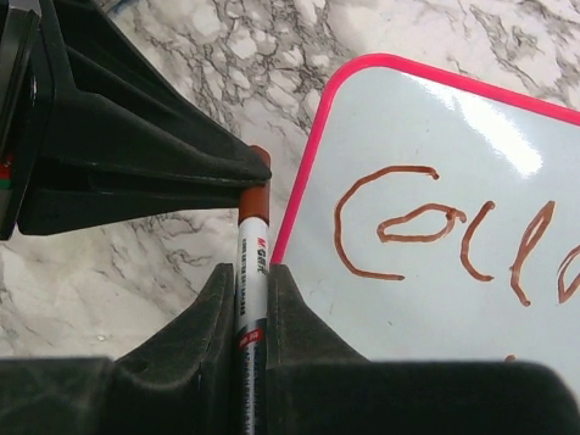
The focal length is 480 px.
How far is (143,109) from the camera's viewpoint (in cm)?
15.4

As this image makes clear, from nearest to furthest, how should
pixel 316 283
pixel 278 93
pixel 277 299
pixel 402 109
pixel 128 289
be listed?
pixel 277 299 < pixel 402 109 < pixel 316 283 < pixel 128 289 < pixel 278 93

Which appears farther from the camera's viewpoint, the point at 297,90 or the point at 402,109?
the point at 297,90

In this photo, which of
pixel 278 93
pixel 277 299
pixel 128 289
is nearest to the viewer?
pixel 277 299

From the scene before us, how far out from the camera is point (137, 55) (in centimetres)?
16.3

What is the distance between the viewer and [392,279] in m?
0.241

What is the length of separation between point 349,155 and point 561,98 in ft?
0.932

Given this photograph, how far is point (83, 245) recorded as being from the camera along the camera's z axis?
0.379m

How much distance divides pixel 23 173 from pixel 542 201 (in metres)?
0.209

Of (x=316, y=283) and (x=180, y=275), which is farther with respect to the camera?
(x=180, y=275)

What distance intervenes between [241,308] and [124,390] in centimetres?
7.3

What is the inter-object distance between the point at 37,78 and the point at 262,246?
0.246 feet

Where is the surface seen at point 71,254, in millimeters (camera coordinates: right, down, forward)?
(-175, 29, 377)

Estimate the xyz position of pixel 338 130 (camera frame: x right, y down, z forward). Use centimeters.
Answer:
(2.2, -4.0, 22.4)

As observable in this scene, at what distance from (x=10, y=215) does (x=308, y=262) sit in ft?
0.476

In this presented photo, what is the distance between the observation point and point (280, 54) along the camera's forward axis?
420 mm

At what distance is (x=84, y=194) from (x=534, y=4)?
17.60 inches

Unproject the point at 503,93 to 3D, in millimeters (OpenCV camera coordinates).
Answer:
(93, -54, 209)

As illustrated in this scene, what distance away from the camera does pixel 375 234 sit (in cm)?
23.6

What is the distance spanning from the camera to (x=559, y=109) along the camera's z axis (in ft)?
0.683

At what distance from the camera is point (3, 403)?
32 millimetres

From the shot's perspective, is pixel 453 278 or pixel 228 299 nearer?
pixel 228 299

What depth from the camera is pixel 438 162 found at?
222mm
